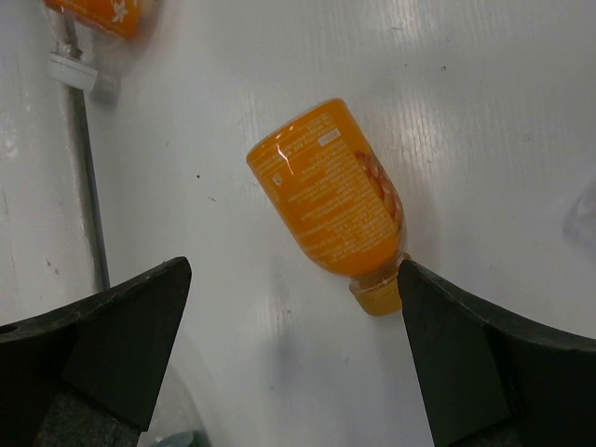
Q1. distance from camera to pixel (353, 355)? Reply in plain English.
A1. Around 25 cm.

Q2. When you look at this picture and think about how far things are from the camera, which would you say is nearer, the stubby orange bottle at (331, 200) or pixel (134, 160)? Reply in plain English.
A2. The stubby orange bottle at (331, 200) is closer to the camera.

